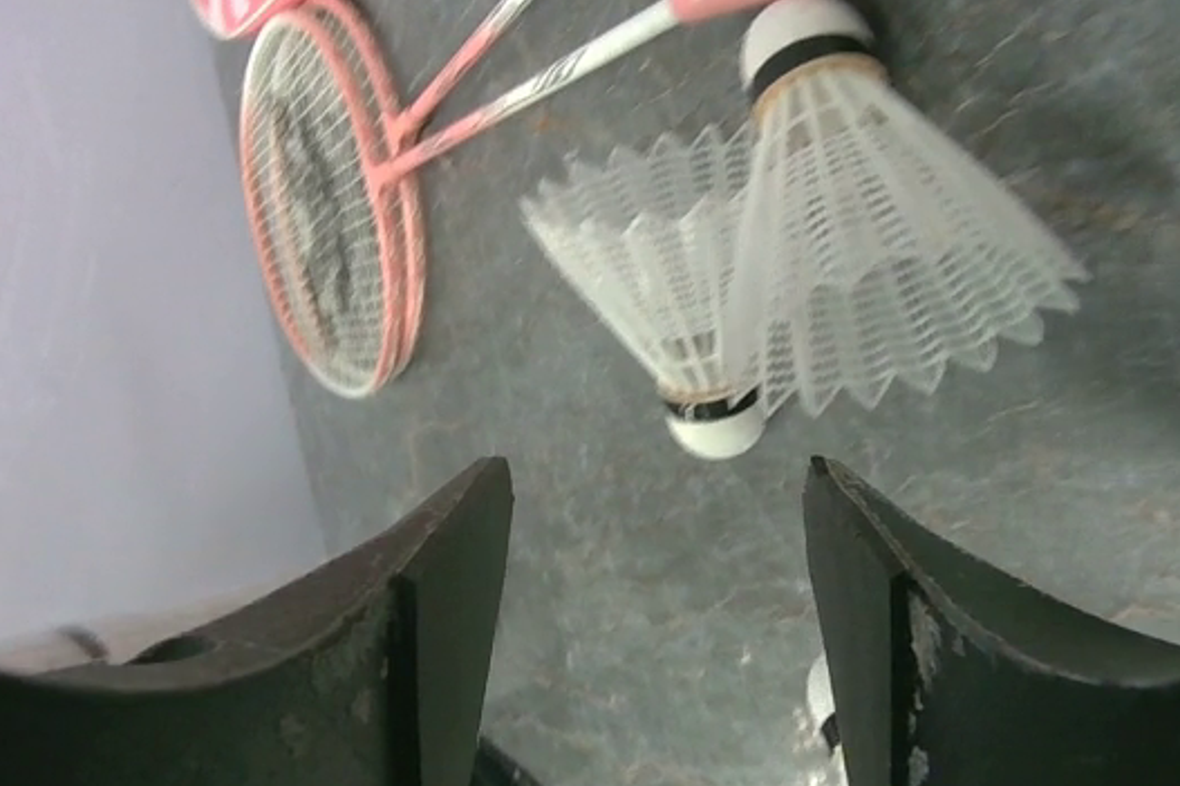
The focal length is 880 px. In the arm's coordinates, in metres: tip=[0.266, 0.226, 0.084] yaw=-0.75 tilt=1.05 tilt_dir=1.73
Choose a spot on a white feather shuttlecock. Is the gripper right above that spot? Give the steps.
White feather shuttlecock: at (637, 229)
Spot straight below the gripper: (916, 397)
Offset right in the picture ≈ -0.035 m
Offset up in the picture ≈ 0.036 m
Picture right, in the arm's axes = (cos(yaw), sin(yaw)) = (cos(-0.75), sin(-0.75)) = (0.732, -0.682)
Picture up, in the arm's axes = (-sin(yaw), cos(yaw)) = (0.682, 0.732)
Move = offset right × picture right + offset up × picture up = -0.035 × (0.732, -0.682) + 0.036 × (0.682, 0.732) = (-0.001, 0.050) m
Target = tip + move = (0.266, 0.226) + (-0.001, 0.050) = (0.265, 0.276) m
Length of the move = √((-0.001)² + 0.050²) = 0.050 m
Lined up (within 0.02 m)? 0.050 ≥ 0.02, so no
